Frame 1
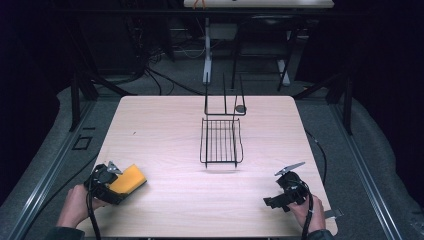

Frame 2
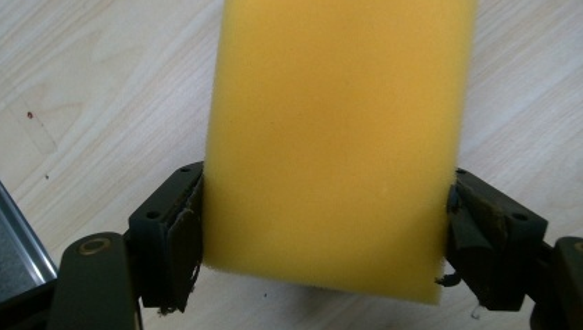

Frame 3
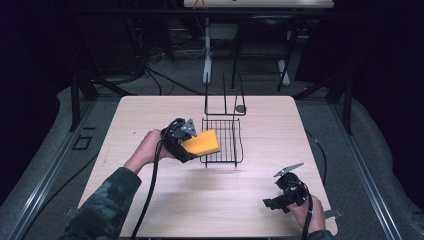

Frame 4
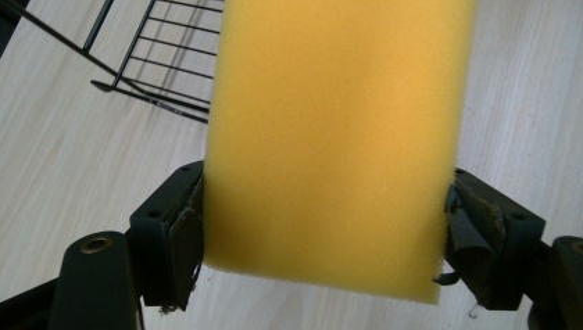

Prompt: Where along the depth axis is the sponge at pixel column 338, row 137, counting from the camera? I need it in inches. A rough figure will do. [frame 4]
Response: roughly 3 in

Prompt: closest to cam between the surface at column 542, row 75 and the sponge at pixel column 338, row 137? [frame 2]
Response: the sponge at pixel column 338, row 137

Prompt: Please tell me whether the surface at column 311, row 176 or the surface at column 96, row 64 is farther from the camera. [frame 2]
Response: the surface at column 96, row 64

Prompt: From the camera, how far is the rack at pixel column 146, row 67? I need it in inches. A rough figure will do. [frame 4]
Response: roughly 11 in

